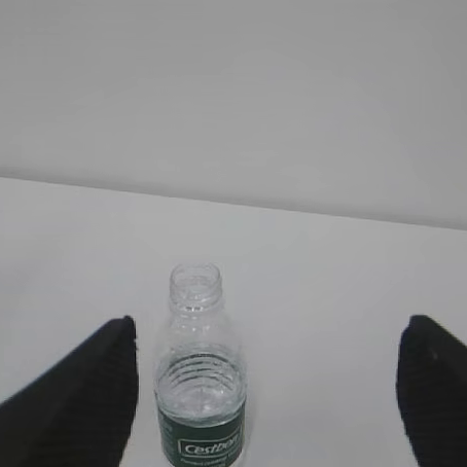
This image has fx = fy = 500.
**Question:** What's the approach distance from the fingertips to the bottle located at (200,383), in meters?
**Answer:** 0.136 meters

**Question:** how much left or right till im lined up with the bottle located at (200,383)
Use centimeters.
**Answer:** Left 3.6 centimeters

